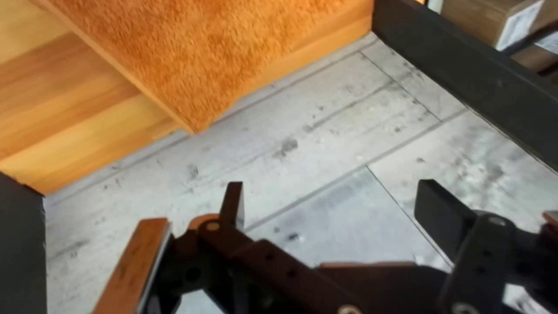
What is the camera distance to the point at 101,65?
0.217m

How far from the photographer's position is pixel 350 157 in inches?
9.16

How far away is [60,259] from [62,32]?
0.154m

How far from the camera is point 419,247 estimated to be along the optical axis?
0.624ft

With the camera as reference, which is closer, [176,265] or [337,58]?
[176,265]

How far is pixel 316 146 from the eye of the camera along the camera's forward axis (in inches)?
9.57

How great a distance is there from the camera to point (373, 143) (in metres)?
0.236

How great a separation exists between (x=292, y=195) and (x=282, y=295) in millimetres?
146

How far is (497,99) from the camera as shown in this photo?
21.7 centimetres

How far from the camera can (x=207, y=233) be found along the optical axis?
0.109m

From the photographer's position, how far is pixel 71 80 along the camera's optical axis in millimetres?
216

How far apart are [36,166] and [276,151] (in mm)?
185

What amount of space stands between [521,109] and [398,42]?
0.110 m

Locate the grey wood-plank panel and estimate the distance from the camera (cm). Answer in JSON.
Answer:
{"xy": [304, 139], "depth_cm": 24.8}

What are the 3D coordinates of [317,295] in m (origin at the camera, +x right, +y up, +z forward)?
(0.009, -0.032, 0.075)

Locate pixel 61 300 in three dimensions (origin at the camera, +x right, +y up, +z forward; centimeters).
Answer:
(-14.3, -9.4, 21.0)

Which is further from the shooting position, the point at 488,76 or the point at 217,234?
the point at 488,76

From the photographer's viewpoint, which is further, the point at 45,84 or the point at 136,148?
the point at 136,148
